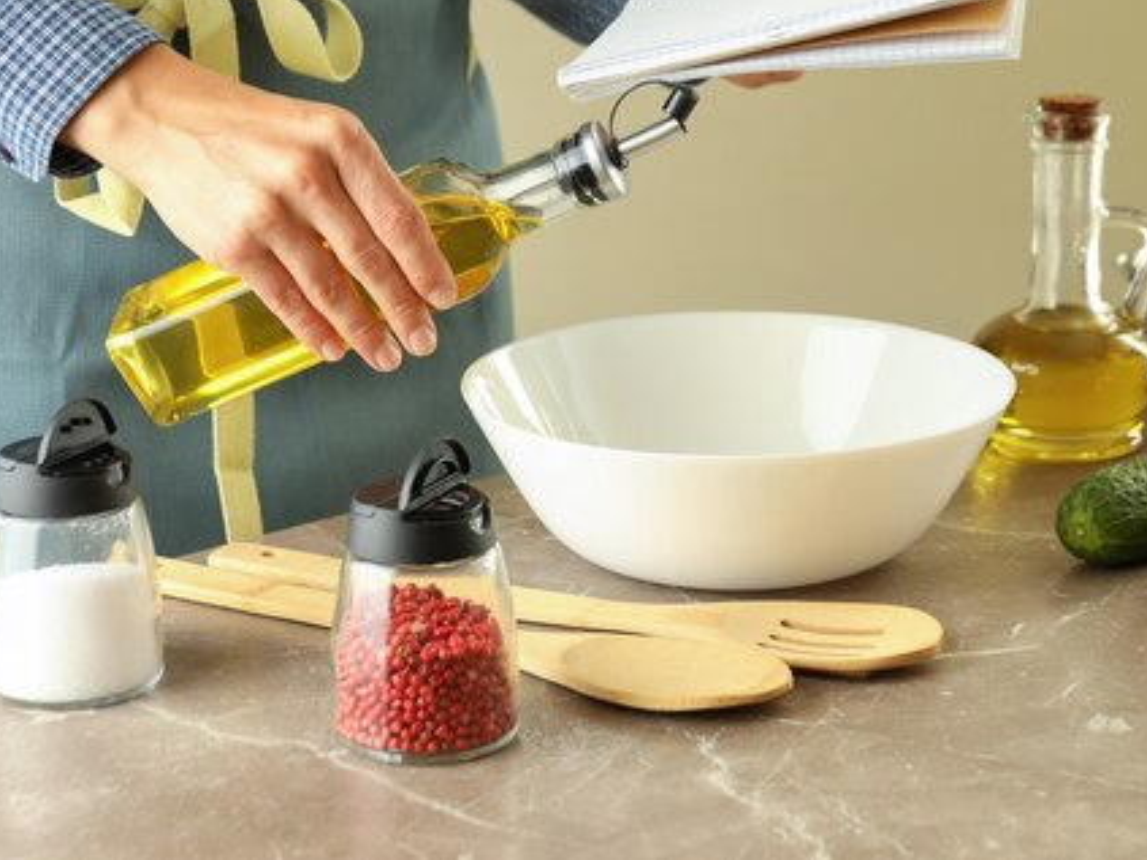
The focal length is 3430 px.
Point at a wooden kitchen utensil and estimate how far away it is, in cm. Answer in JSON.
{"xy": [692, 619], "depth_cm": 133.3}
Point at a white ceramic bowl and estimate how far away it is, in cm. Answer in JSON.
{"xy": [738, 438], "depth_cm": 153.5}
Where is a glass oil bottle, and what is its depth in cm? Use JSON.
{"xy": [467, 221], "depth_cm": 138.1}
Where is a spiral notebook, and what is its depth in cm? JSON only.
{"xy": [833, 4], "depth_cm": 135.6}
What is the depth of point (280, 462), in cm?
162.2
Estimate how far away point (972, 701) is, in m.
1.272
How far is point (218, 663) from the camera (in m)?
1.312
